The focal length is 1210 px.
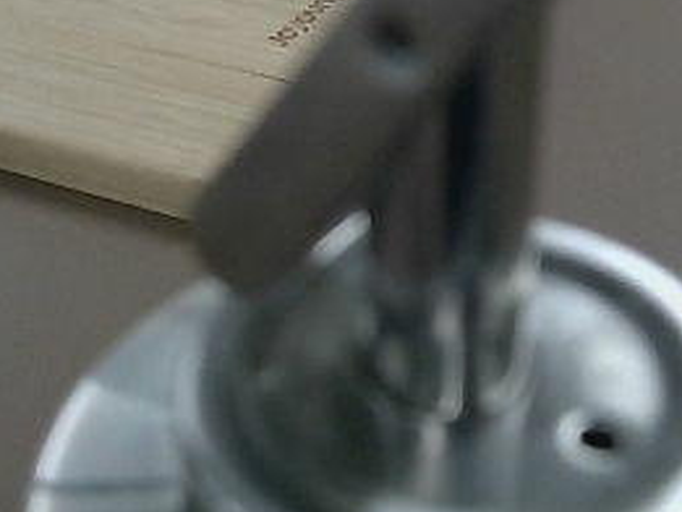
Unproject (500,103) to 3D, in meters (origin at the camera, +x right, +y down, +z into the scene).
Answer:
(0.018, -0.018, 0.137)

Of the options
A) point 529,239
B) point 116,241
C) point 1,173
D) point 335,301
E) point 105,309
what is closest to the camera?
point 529,239

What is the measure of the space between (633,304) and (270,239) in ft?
0.218

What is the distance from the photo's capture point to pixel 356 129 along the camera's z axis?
13.2 cm

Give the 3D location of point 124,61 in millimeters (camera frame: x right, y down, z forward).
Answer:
(-74, -67, 420)

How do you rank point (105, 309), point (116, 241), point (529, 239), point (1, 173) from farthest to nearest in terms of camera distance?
point (1, 173) → point (116, 241) → point (105, 309) → point (529, 239)

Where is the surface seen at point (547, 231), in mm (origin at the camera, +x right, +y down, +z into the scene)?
(35, -4, 201)

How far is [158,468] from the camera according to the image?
190mm

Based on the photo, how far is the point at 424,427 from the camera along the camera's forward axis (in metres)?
0.167

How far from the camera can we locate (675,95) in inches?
16.73

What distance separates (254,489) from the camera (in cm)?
16.2

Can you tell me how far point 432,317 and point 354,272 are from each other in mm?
30

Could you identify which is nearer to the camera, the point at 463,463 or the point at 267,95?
the point at 463,463

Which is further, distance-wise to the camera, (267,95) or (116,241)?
(267,95)

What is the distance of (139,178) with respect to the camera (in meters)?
0.370

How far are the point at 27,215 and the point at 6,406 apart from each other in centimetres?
8.4

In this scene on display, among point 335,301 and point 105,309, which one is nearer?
point 335,301

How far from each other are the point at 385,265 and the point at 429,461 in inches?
1.11

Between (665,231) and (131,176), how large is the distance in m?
0.162

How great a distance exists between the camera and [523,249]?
15.5 cm

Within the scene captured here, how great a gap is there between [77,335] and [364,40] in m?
0.221

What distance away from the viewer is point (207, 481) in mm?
165

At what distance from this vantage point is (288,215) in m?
0.141
